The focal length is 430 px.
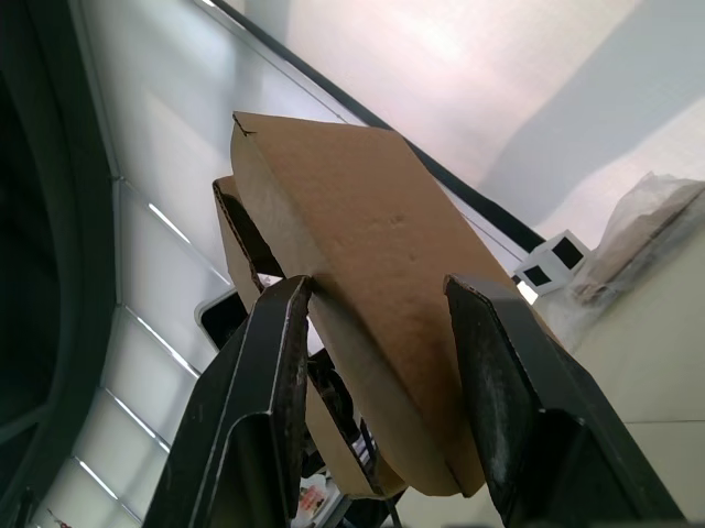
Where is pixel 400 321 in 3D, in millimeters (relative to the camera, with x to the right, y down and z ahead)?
(11, 13, 94)

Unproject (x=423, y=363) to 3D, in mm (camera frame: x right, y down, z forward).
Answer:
(15, 22, 90)

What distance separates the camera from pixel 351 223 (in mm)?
107

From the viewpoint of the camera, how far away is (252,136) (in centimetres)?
11.1

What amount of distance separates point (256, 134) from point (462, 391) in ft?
0.262

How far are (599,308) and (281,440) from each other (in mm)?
555

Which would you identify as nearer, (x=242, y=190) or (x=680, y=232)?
(x=242, y=190)

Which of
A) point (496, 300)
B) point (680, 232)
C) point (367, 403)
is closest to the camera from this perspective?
point (496, 300)

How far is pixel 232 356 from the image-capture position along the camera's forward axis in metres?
0.070

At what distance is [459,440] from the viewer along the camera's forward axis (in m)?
0.083

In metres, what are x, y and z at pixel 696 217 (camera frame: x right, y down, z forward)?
(0.388, -0.048, 0.477)

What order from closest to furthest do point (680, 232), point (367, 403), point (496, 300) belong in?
point (496, 300) → point (367, 403) → point (680, 232)

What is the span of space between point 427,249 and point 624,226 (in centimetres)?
56.4

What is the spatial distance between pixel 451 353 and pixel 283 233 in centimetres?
5.0

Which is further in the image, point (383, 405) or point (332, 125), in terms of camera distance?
point (332, 125)

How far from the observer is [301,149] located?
116mm

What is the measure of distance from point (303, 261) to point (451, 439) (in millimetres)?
51

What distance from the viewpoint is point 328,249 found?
9.9 cm

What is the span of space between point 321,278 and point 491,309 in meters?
0.041

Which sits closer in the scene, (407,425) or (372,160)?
(407,425)

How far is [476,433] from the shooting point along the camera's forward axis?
2.99 inches

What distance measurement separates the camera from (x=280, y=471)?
0.063 meters

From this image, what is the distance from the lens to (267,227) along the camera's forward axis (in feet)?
0.379
